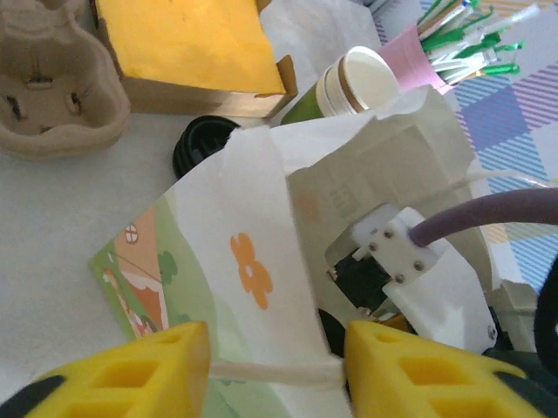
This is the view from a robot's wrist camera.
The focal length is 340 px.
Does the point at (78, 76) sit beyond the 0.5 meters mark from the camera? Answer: no
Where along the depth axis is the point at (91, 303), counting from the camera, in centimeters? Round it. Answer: approx. 29 centimeters
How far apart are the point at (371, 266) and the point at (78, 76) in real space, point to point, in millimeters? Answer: approx. 297 millimeters
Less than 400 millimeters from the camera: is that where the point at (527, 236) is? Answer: no
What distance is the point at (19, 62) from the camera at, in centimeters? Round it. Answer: approx. 27 centimeters
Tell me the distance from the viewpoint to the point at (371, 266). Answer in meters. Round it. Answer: approx. 0.13 meters
